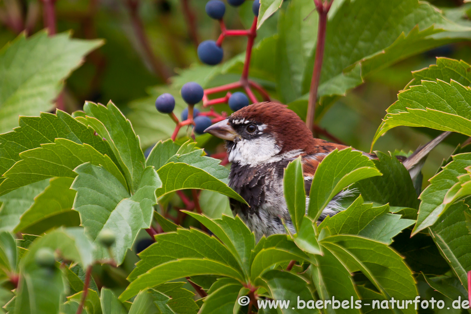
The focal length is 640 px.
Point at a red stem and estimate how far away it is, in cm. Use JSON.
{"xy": [249, 48], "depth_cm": 24.2}
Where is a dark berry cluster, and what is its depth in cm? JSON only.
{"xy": [190, 99], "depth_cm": 23.2}
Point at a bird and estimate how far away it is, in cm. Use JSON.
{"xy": [270, 158], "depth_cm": 25.3}
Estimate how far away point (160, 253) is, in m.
0.178
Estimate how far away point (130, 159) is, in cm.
19.4
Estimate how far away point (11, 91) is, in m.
0.275
